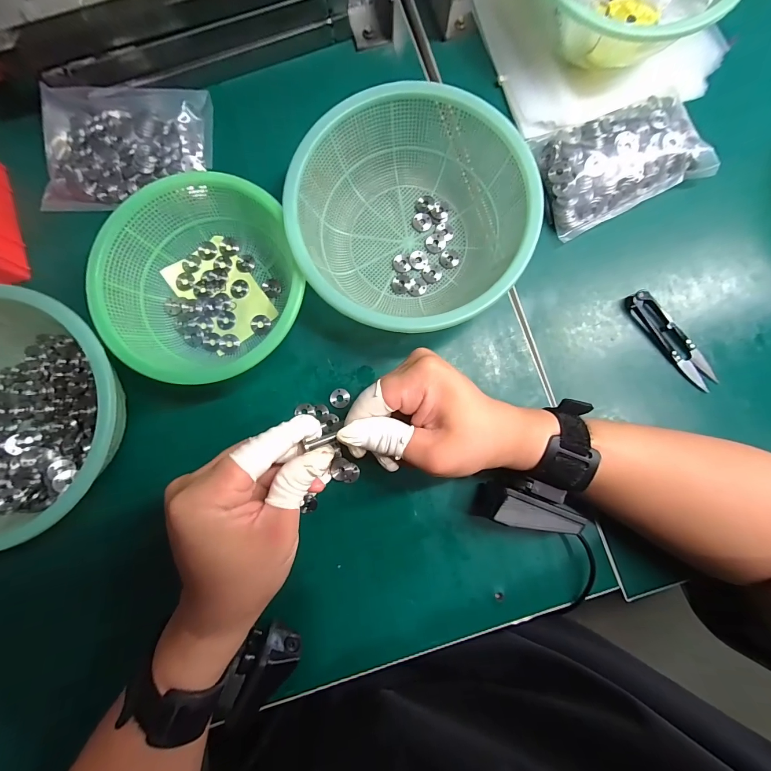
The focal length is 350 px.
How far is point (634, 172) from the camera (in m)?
0.288
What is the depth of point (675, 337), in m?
0.299
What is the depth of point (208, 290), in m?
0.261
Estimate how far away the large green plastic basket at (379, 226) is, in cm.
28.4
